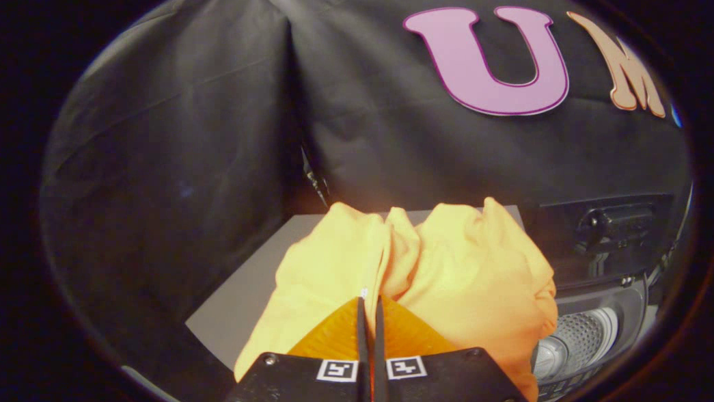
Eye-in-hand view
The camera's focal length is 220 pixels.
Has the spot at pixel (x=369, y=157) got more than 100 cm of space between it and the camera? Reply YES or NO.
NO
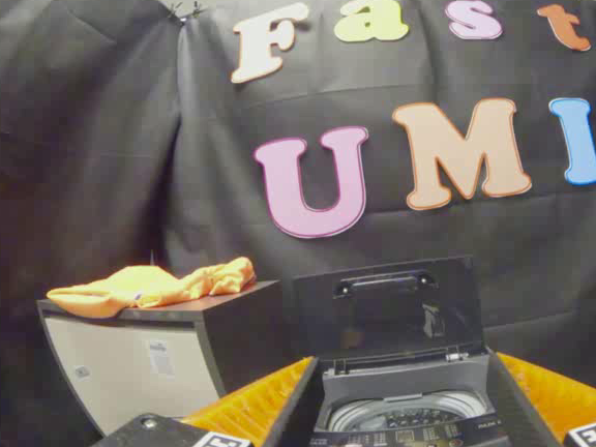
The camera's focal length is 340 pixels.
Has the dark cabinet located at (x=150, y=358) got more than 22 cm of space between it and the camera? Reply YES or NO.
YES
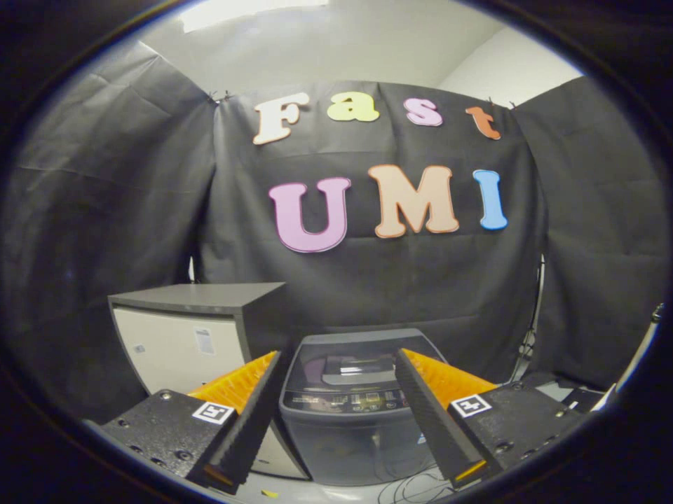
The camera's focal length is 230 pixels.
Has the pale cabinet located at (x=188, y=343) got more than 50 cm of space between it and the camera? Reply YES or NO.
NO
